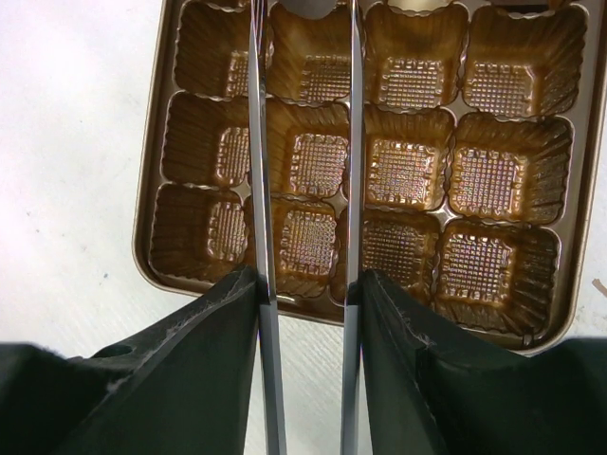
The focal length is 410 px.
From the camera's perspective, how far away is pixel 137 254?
0.617 feet

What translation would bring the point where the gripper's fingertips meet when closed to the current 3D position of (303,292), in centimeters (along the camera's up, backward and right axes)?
(-1.3, -4.5, -0.2)

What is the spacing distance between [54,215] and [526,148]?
0.914 ft

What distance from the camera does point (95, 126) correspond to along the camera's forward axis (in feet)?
0.86

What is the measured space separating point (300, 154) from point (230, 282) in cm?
11.8

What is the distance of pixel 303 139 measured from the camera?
216 millimetres

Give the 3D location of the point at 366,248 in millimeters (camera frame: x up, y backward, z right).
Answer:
(-11, -211, 33)

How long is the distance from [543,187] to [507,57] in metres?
0.07

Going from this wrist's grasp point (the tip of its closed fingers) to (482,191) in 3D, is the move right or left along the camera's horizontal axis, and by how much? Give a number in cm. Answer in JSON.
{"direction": "right", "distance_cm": 8.6}

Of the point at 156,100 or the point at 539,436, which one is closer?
the point at 539,436

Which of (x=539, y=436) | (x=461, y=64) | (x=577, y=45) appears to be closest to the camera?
(x=539, y=436)

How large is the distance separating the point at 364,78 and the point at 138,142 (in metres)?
0.14

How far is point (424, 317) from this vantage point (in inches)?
3.58

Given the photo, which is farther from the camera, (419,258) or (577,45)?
(419,258)

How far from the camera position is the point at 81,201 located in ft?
0.87

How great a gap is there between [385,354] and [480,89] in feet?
0.56

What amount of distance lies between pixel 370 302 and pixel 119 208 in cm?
20.2

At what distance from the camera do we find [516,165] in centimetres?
19.5

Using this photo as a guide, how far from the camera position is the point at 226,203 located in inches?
8.74

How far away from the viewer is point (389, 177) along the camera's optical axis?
207 millimetres

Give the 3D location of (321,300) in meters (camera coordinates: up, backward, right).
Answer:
(-0.031, -0.177, 0.008)

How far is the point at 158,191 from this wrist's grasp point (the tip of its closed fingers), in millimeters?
89

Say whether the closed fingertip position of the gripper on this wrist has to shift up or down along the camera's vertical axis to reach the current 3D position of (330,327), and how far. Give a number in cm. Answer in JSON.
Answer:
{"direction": "down", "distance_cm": 3.6}

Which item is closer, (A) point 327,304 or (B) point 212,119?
(A) point 327,304

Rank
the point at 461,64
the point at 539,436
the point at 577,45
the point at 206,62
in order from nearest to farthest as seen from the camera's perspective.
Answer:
the point at 539,436
the point at 577,45
the point at 461,64
the point at 206,62

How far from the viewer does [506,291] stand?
19.4cm

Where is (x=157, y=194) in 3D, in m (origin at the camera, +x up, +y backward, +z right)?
(0.015, -0.193, -0.067)
